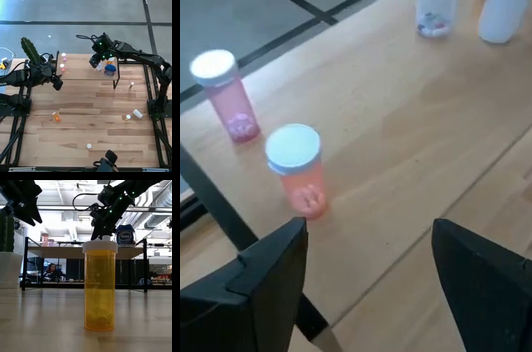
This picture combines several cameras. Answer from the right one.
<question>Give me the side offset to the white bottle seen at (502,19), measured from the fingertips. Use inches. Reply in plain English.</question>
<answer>Just about 4.7 inches right.</answer>
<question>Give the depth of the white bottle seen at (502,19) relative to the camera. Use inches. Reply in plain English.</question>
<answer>10.3 inches or so.</answer>
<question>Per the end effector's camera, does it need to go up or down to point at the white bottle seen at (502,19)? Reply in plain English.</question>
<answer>Direction: up.</answer>
